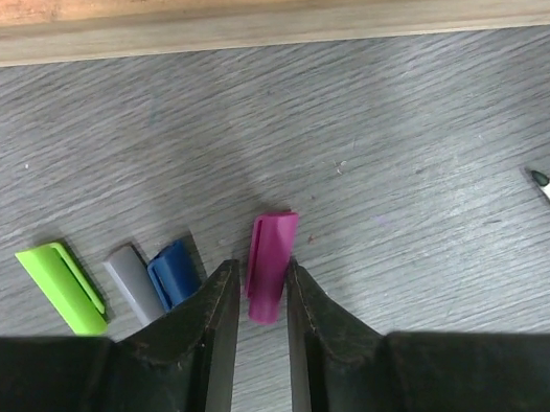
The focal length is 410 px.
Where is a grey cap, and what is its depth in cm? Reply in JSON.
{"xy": [132, 283], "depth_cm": 14.6}
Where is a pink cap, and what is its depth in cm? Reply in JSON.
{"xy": [272, 259], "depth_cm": 14.2}
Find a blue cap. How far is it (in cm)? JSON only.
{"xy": [175, 273], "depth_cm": 14.4}
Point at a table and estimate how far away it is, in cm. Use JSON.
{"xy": [434, 181], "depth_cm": 14.1}
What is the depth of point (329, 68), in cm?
13.4
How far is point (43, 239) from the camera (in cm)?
15.5
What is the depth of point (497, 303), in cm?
15.1
